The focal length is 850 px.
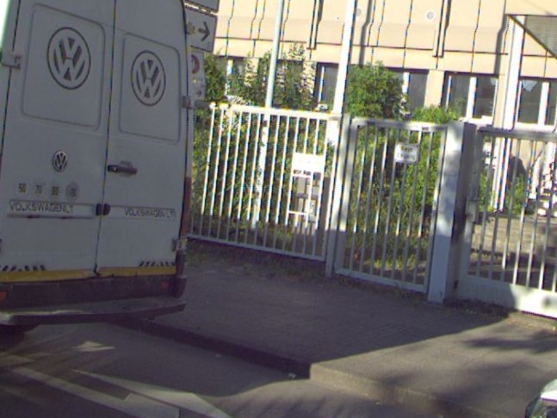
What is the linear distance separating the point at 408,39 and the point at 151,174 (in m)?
23.5

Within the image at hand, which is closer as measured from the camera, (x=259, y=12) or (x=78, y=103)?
(x=78, y=103)

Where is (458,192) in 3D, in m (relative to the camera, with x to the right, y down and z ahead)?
(2.03, -0.18, 9.49)

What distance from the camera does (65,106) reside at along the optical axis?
4941 millimetres

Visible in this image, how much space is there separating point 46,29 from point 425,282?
7417mm

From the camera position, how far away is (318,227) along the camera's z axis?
1085cm

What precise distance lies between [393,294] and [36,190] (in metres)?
5.97

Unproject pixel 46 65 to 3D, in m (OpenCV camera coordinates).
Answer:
(-1.30, -0.77, 4.80)

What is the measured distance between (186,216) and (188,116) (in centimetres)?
67

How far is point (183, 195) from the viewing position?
19.5 feet

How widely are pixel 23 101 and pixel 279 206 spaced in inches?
328

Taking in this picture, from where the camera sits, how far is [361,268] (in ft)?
35.0

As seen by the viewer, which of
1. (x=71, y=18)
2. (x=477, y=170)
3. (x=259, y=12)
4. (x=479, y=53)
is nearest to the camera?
(x=71, y=18)

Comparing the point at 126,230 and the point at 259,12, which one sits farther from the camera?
the point at 259,12

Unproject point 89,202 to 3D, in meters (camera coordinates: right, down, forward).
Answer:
(-1.13, -0.04, 5.15)

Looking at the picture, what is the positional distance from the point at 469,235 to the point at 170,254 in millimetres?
4722

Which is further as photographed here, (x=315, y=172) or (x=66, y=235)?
(x=315, y=172)

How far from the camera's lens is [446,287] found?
9.53m

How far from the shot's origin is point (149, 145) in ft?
18.3

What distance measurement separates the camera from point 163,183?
573 centimetres

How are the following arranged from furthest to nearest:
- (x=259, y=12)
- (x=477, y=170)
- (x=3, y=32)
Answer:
(x=259, y=12) > (x=477, y=170) > (x=3, y=32)

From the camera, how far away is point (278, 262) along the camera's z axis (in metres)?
10.9

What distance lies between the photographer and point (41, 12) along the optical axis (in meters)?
4.79
